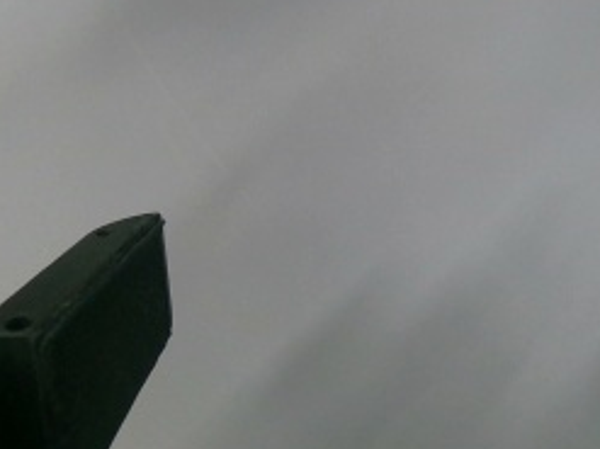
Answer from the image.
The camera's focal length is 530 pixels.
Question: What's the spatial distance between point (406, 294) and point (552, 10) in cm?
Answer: 10.5 cm

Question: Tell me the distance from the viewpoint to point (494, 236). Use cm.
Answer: 13.5 cm

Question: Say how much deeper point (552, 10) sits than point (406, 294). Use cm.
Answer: 2.6 cm

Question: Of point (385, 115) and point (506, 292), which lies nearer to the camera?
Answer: point (506, 292)

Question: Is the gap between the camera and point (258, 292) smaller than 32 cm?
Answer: yes

